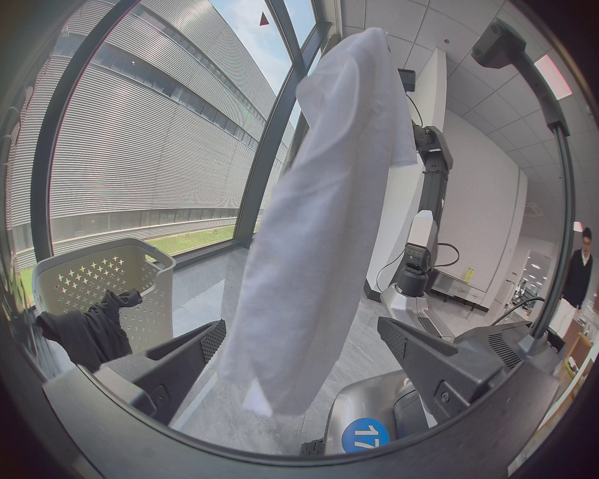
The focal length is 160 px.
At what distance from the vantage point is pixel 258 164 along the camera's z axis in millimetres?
1416

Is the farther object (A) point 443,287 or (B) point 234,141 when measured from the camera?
(A) point 443,287

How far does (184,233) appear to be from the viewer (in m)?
0.909

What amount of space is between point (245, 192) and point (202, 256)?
72.0cm

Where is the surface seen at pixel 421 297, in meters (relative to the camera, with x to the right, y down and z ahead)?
(0.340, 0.163, 0.375)

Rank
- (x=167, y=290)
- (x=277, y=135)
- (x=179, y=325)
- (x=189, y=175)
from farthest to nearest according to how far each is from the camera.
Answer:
1. (x=277, y=135)
2. (x=189, y=175)
3. (x=179, y=325)
4. (x=167, y=290)

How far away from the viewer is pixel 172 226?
80.1cm

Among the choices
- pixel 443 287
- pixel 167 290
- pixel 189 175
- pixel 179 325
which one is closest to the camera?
pixel 167 290

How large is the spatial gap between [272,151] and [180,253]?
115.4cm

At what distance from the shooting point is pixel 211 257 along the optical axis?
1.178 metres

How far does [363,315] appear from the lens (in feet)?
3.505

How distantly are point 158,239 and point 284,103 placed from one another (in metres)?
1.570

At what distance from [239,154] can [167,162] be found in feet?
2.147

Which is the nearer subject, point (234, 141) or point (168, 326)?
point (168, 326)

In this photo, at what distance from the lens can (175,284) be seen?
73.8 centimetres

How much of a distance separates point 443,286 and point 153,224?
10.915 feet

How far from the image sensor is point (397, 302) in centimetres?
37.9

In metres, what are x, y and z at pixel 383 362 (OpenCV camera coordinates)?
(0.432, 0.641, 0.655)

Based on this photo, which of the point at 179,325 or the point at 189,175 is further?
the point at 189,175

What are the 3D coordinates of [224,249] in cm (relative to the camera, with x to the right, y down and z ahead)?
(-64.8, 9.9, 134.2)

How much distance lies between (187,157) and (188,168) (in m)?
0.067

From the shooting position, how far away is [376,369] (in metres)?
0.613

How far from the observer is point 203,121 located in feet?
2.362
